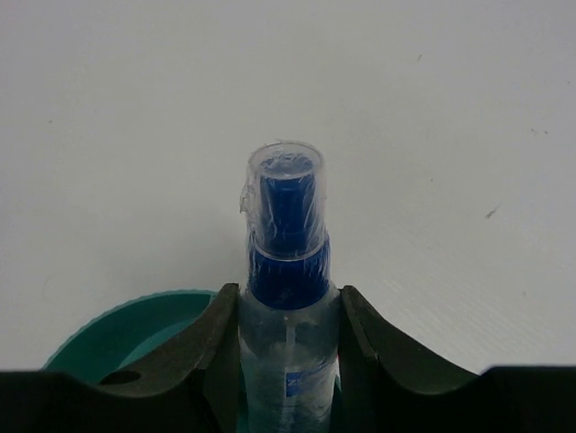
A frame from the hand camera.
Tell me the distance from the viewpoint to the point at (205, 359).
0.086 m
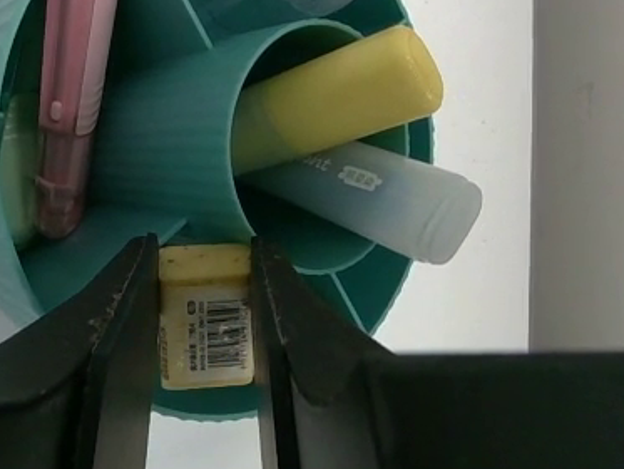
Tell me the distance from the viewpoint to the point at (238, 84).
0.142 m
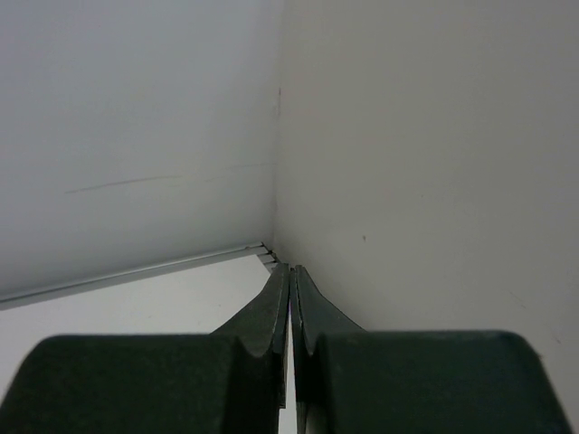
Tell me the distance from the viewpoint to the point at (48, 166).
0.520 m
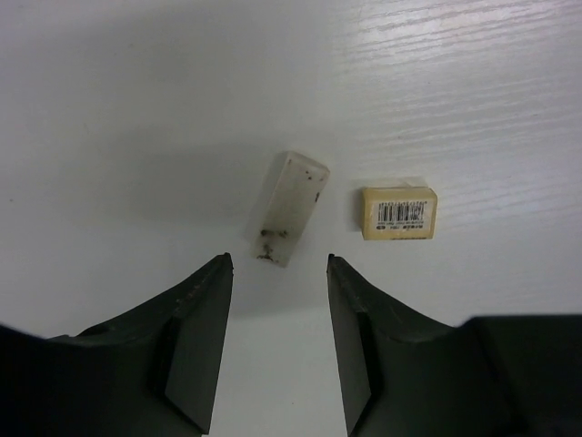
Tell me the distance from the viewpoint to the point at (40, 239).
0.186 m
